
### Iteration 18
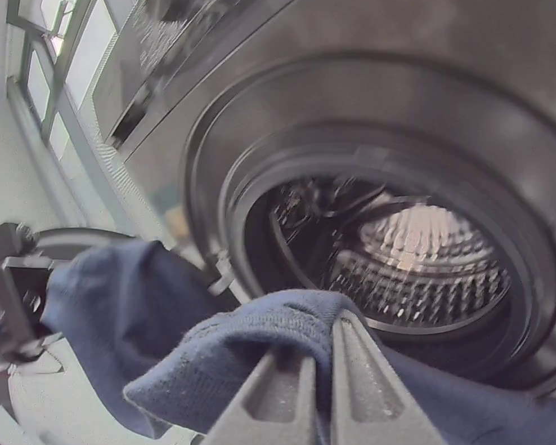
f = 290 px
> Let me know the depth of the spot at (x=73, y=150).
~255.5 cm
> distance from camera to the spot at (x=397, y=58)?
~13.8 cm
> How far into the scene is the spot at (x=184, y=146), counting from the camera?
~29.9 cm
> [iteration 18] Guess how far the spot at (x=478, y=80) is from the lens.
~12.0 cm
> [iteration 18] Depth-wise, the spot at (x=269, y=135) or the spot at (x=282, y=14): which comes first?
the spot at (x=282, y=14)

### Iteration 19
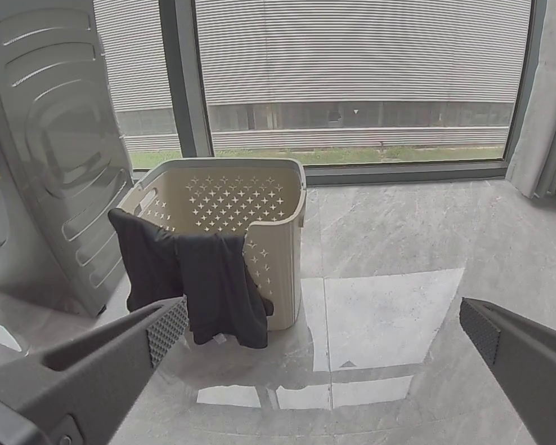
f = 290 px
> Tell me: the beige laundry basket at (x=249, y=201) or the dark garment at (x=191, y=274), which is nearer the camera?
the dark garment
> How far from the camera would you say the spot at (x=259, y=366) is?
~66.2 cm

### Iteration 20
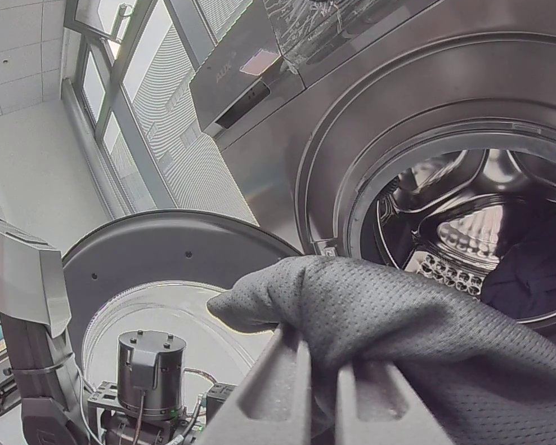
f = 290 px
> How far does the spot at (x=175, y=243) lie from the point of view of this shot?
~35.3 cm
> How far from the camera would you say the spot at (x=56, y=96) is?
~327.1 cm
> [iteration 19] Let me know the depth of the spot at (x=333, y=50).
~96.4 cm
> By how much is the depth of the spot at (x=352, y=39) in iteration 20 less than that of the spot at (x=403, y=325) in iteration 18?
21.3 cm
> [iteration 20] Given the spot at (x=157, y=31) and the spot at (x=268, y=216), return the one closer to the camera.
the spot at (x=268, y=216)
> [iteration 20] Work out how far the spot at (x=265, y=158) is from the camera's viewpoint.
~36.9 cm
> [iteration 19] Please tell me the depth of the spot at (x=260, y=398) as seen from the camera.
~60.1 cm
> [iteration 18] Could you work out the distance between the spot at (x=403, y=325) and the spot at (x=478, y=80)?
~38.8 cm
